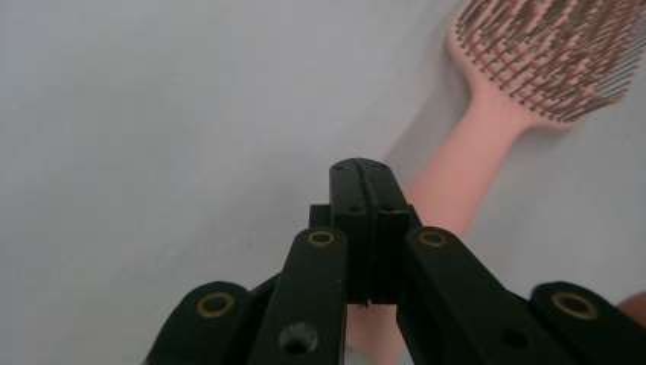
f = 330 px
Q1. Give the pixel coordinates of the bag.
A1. I can't find the bag in this picture.

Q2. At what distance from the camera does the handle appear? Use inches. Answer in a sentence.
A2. Relative to the camera, the handle sits at a depth of 4.6 in.

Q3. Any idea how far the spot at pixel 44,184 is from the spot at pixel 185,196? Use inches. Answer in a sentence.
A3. In the real scene, the spot at pixel 44,184 and the spot at pixel 185,196 are separated by 2.0 in, point to point.

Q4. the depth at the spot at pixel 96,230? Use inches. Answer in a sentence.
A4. The range from the camera to the spot at pixel 96,230 is 4.7 in.

